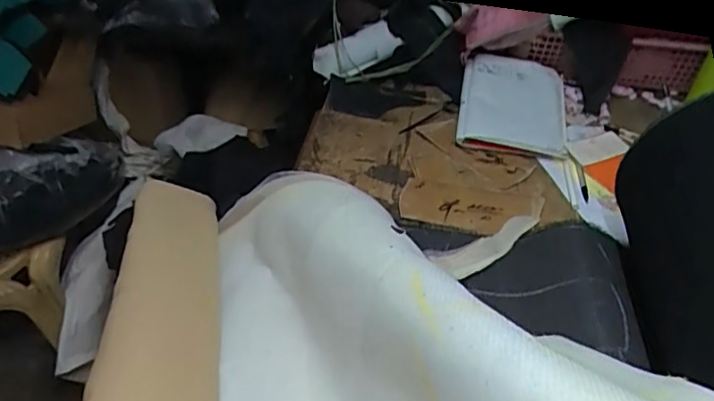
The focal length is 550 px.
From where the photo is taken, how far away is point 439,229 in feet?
2.094

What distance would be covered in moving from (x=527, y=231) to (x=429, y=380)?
0.952 ft

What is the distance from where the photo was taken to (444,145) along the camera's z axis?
0.749 m

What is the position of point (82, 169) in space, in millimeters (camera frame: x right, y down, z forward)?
(-540, -61, 1090)

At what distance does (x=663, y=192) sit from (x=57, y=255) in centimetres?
104.1

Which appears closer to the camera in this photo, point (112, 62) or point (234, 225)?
point (234, 225)

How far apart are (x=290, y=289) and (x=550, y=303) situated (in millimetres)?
254

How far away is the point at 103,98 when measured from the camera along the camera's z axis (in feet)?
4.144

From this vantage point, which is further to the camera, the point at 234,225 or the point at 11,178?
the point at 11,178

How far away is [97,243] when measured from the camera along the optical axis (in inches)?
43.36

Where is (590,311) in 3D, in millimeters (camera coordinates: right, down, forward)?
(214, 102, 507)

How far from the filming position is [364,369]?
443 millimetres

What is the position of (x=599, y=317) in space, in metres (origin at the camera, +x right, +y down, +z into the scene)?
(0.219, 0.106, 0.501)

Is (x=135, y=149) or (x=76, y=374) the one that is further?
(x=135, y=149)

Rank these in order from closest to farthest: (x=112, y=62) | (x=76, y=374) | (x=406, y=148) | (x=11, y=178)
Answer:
(x=406, y=148) → (x=11, y=178) → (x=76, y=374) → (x=112, y=62)

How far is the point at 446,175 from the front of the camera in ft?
2.301

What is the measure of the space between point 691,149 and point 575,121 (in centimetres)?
24.3

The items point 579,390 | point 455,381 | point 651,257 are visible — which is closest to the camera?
point 579,390

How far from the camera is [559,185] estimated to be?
2.304ft

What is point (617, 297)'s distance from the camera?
0.519m

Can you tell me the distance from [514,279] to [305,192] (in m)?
0.233

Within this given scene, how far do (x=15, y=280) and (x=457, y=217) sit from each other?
858 millimetres

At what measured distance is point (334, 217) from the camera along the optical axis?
511mm
